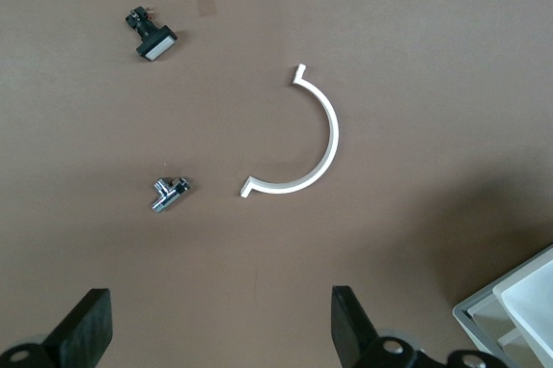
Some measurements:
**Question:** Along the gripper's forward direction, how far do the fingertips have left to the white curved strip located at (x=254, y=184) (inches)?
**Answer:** About 13.7in along the axis.

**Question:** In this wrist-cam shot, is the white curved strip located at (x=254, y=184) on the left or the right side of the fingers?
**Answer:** Right.

